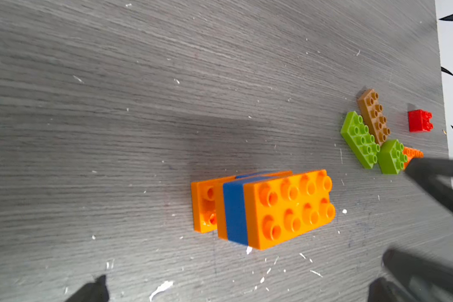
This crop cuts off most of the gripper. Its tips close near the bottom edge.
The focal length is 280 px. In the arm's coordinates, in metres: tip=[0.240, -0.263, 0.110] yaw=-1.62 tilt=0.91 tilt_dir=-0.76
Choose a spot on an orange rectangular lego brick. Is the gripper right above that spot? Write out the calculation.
Orange rectangular lego brick: at (222, 209)
Going straight down, the gripper lands at: (127, 254)
Offset right in the image ≈ 0.039 m
Offset up in the image ≈ 0.025 m
Image right, in the arm's axes = (cos(yaw), sin(yaw)) = (cos(-1.62), sin(-1.62)) = (-0.049, -0.999)
Image up, in the arm's axes = (-sin(yaw), cos(yaw)) = (0.999, -0.049)
Move = offset right × image right + offset up × image up = 0.039 × (-0.049, -0.999) + 0.025 × (0.999, -0.049) = (0.023, -0.040) m
New position = tip + move = (0.240, -0.263) + (0.023, -0.040) = (0.263, -0.303) m
Length of the move = √(0.023² + (-0.040)²) = 0.046 m
Lined up (within 0.02 m)? 0.046 ≥ 0.02, so no
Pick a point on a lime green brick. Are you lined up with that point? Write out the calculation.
Lime green brick: at (362, 142)
Going straight down, the gripper lands at: (127, 254)
Offset right in the image ≈ 0.255 m
Offset up in the image ≈ 0.086 m
Image right, in the arm's axes = (cos(yaw), sin(yaw)) = (cos(-1.62), sin(-1.62)) = (-0.049, -0.999)
Image up, in the arm's axes = (-sin(yaw), cos(yaw)) = (0.999, -0.049)
Move = offset right × image right + offset up × image up = 0.255 × (-0.049, -0.999) + 0.086 × (0.999, -0.049) = (0.073, -0.259) m
New position = tip + move = (0.240, -0.263) + (0.073, -0.259) = (0.313, -0.522) m
Length of the move = √(0.073² + (-0.259)²) = 0.269 m
Lined up (within 0.02 m)? 0.269 ≥ 0.02, so no
